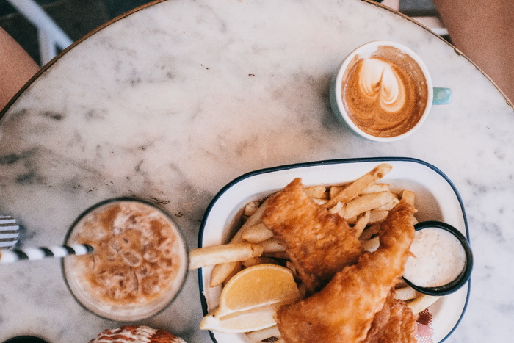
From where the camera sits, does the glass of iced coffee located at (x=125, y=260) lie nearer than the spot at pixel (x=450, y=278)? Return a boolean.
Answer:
True
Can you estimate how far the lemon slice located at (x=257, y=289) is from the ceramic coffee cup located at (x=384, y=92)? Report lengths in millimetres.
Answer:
197 millimeters
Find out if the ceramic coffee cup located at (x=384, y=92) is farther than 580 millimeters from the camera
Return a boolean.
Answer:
False
